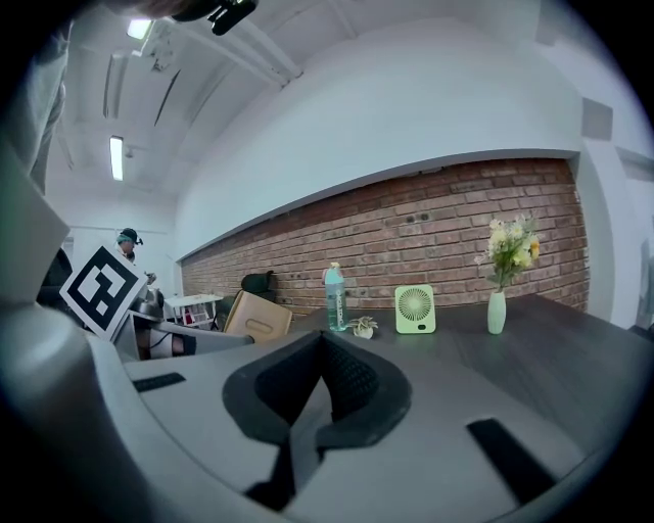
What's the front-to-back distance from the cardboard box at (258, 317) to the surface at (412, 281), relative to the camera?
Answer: 51.3 cm
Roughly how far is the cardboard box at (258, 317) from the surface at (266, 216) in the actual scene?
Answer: 101.4 cm
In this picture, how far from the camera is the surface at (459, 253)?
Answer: 58.8 cm
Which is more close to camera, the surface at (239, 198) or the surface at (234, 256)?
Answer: the surface at (239, 198)
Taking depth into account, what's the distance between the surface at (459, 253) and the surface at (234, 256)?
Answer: 178.9 cm
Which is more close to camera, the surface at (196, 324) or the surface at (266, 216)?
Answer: the surface at (266, 216)
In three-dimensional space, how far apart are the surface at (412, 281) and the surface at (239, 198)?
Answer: 142.8 cm
